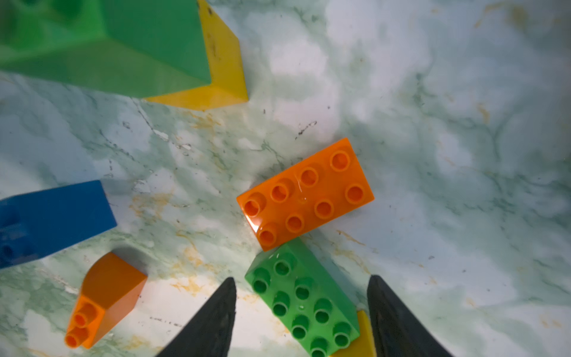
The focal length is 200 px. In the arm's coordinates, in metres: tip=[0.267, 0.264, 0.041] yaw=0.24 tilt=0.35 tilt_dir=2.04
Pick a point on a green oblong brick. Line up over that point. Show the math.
Green oblong brick: pixel (303, 306)
Where the gripper would land: (299, 276)
Gap right in the image ~ 0.002 m
Gap up in the image ~ -0.016 m
Image right, in the arm's axes = (cos(yaw), sin(yaw)) = (cos(0.24), sin(0.24)) = (0.971, 0.238)
Image up, in the arm's axes = (-sin(yaw), cos(yaw)) = (-0.238, 0.971)
Move = gap right * image right + gap up * image up = 0.002 * (0.971, 0.238) + (-0.016) * (-0.238, 0.971) = (0.006, -0.015) m
New position = tip + move = (0.267, 0.264) + (0.006, -0.015) = (0.273, 0.249) m
Distance to move = sqrt(0.006**2 + (-0.015)**2) = 0.016 m
Lined up already (within 0.02 m)? 0.016 < 0.02, so yes
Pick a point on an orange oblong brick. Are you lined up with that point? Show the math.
Orange oblong brick: pixel (306, 193)
Where the gripper would land: (299, 276)
Gap right in the image ~ 0.003 m
Gap up in the image ~ 0.041 m
Image right, in the arm's axes = (cos(yaw), sin(yaw)) = (cos(0.24), sin(0.24)) = (0.971, 0.238)
Image up, in the arm's axes = (-sin(yaw), cos(yaw)) = (-0.238, 0.971)
Move = gap right * image right + gap up * image up = 0.003 * (0.971, 0.238) + 0.041 * (-0.238, 0.971) = (-0.007, 0.041) m
New position = tip + move = (0.267, 0.264) + (-0.007, 0.041) = (0.260, 0.305) m
Distance to move = sqrt((-0.007)**2 + 0.041**2) = 0.042 m
Lined up (within 0.02 m)? 0.042 >= 0.02, so no
